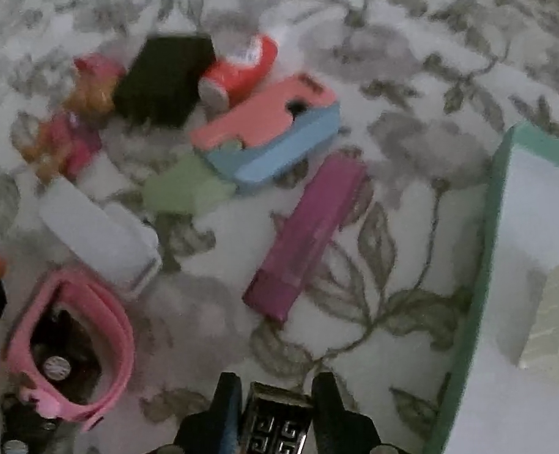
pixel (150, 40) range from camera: 193 mm
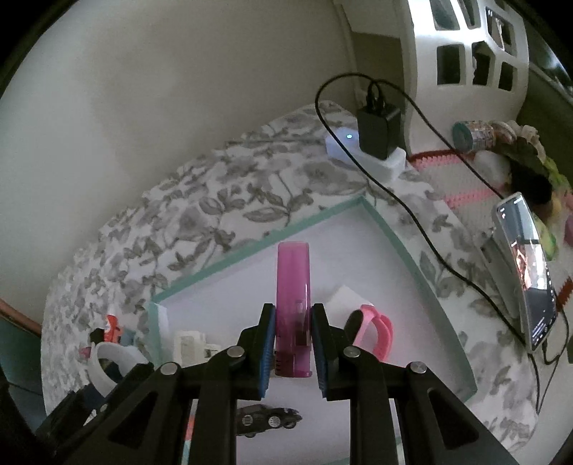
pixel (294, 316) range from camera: 118 mm
